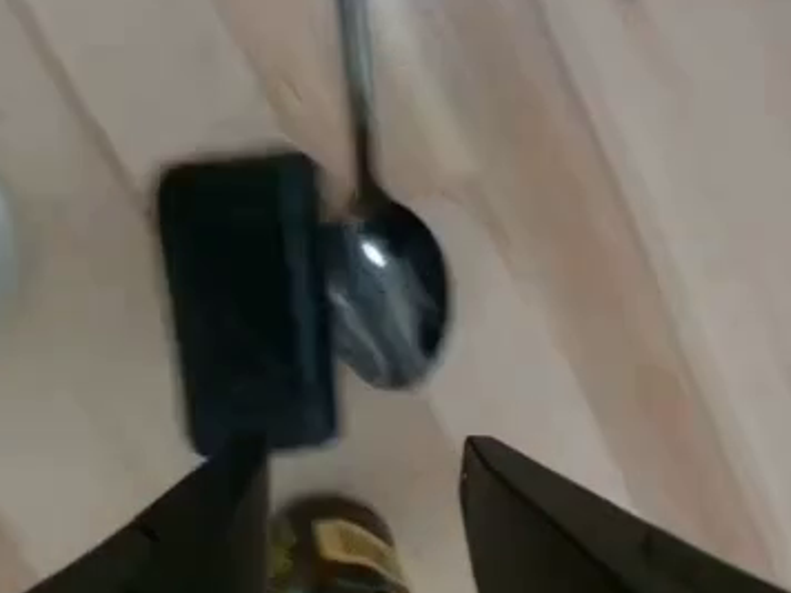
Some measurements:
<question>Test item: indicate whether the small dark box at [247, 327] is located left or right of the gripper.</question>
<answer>left</answer>
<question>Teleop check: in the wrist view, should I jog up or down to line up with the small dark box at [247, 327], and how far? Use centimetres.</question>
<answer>1.1 up</answer>
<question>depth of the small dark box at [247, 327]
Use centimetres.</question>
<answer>13.2</answer>
